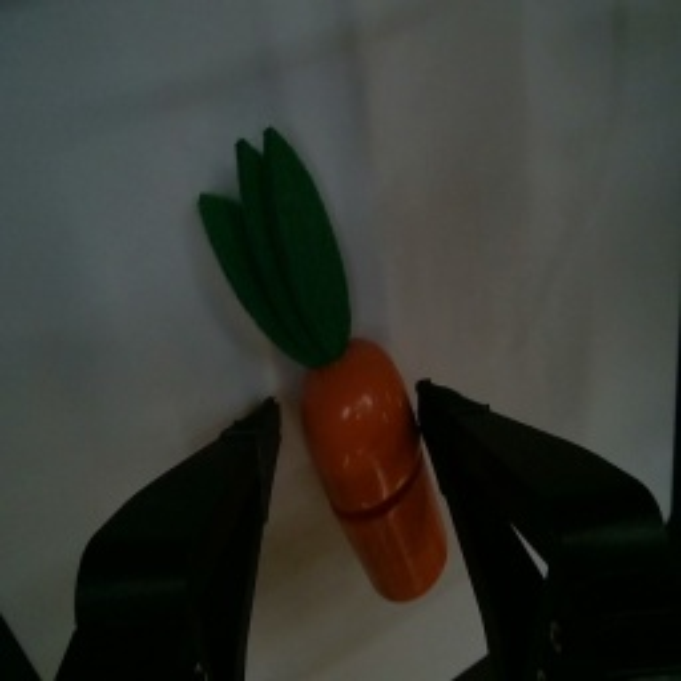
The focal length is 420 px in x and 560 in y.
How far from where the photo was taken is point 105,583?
0.07m

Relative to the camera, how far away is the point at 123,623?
0.226ft

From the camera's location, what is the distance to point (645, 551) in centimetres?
7.2

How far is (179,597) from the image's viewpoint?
69 millimetres

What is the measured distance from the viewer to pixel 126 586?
6.9cm

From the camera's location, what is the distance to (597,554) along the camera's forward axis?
0.07 metres
